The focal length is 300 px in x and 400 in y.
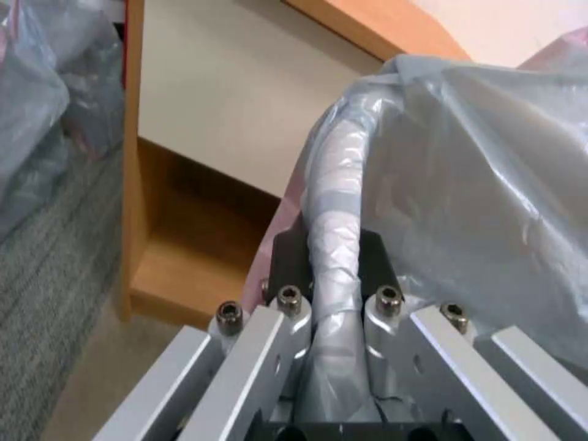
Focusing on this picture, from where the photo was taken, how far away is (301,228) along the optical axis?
132 mm

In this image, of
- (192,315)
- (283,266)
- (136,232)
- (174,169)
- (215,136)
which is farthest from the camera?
(174,169)

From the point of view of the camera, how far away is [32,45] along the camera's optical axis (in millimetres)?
514

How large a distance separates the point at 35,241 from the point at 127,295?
186mm

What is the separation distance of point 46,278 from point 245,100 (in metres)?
0.41

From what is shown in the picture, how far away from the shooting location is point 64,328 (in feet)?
1.42

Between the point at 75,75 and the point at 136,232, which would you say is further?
the point at 75,75

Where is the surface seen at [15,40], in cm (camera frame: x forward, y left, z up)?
(50.1, 46.4, 22.5)

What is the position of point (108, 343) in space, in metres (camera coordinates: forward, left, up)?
(0.446, 0.277, -0.139)

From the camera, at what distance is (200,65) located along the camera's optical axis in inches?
10.40

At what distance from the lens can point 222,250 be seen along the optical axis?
53.6 centimetres

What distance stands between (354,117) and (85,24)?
2.441 feet

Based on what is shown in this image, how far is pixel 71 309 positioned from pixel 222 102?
0.37 meters

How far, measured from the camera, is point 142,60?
0.878ft

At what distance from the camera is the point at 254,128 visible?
29.5 centimetres

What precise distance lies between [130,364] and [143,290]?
8.6 centimetres

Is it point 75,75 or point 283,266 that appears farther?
point 75,75

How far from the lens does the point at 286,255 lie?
0.12 m

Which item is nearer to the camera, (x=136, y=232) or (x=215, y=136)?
(x=215, y=136)

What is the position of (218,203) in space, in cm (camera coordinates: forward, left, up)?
(59.3, 14.6, 2.5)

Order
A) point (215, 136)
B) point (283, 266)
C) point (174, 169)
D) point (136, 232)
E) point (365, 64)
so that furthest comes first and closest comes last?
1. point (174, 169)
2. point (136, 232)
3. point (215, 136)
4. point (365, 64)
5. point (283, 266)

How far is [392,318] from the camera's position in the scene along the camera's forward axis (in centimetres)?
9.2

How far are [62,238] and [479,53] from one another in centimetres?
79.6
